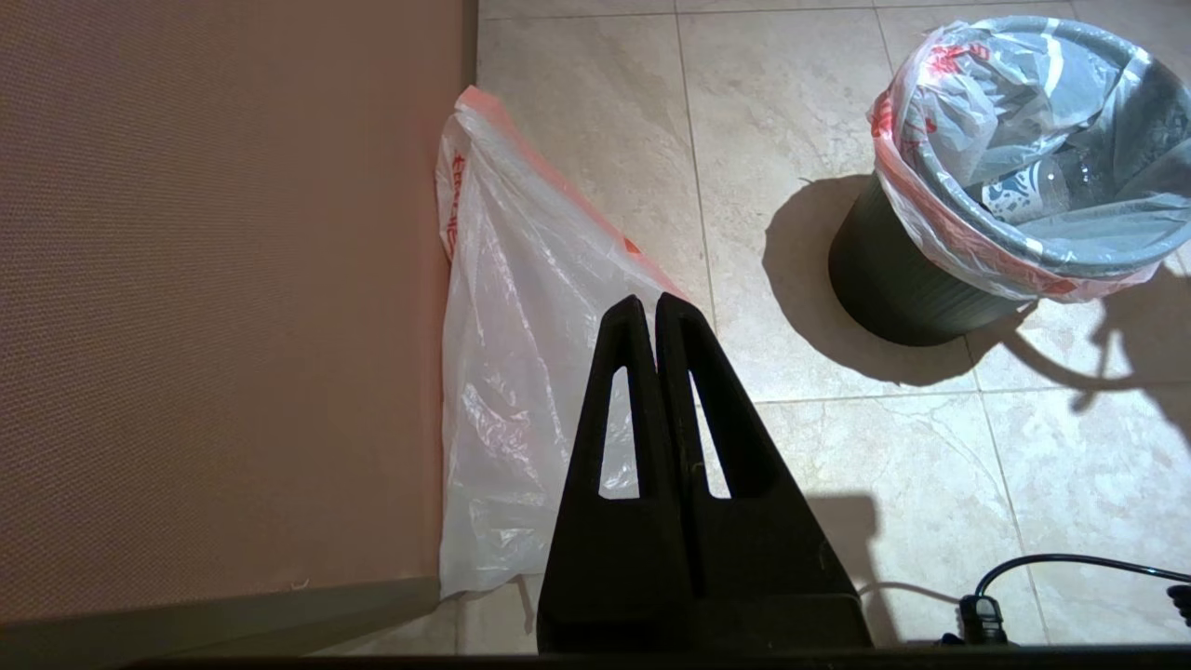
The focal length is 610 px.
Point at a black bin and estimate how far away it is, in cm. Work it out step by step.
Location: (893, 288)
Endpoints: (840, 227), (966, 334)
Size in the image = sqrt((966 - 840)^2 + (334 - 227)^2) = 165 px
Real size ≈ 17.9 cm
Depth = focal length * real size / size in the image = 610 * 17.9 / 165 = 66.2 cm
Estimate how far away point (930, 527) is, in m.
0.667
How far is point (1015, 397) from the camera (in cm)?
71.3
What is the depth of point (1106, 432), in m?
0.699
